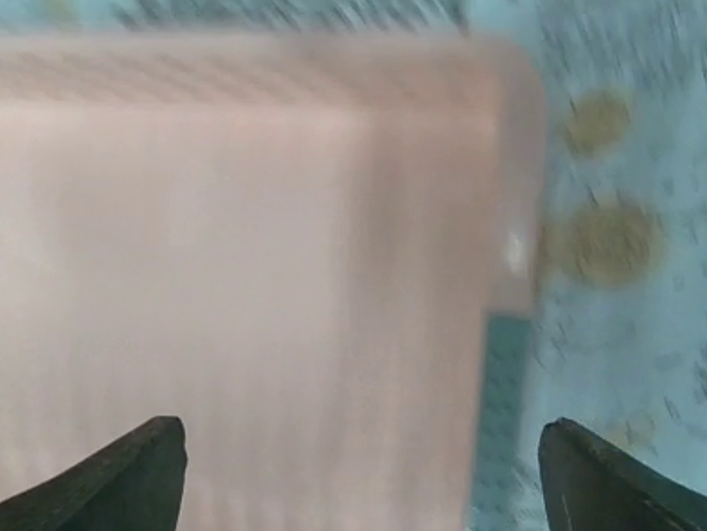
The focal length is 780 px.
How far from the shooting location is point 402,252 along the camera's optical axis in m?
0.28

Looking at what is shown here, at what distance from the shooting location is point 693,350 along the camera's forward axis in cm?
25.0

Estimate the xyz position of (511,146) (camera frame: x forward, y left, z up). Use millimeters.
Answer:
(183, -37, 27)

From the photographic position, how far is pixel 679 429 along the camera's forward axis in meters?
0.25

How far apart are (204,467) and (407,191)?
5.29 inches

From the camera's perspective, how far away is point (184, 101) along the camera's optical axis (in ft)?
0.94

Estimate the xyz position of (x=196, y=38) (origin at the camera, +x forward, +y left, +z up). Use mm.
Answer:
(207, 40, 58)

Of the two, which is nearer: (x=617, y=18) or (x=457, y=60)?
(x=457, y=60)

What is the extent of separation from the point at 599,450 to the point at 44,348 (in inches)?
10.39

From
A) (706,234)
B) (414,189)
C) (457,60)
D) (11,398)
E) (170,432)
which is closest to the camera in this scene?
(170,432)

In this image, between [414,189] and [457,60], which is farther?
[414,189]

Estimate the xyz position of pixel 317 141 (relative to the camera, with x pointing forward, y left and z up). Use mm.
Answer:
(283, 13, 44)

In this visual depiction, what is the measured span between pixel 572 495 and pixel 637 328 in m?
0.14

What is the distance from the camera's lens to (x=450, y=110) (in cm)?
26.5

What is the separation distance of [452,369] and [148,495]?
16.5 centimetres

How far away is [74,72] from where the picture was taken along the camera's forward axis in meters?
0.25

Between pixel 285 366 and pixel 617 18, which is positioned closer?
pixel 617 18

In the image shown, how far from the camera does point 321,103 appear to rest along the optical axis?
271 millimetres

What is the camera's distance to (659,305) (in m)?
0.25

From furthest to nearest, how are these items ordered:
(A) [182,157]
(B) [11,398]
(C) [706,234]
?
1. (B) [11,398]
2. (A) [182,157]
3. (C) [706,234]

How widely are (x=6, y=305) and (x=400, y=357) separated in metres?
0.17

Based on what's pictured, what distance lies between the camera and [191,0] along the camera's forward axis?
0.30 metres

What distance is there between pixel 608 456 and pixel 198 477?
0.22 metres
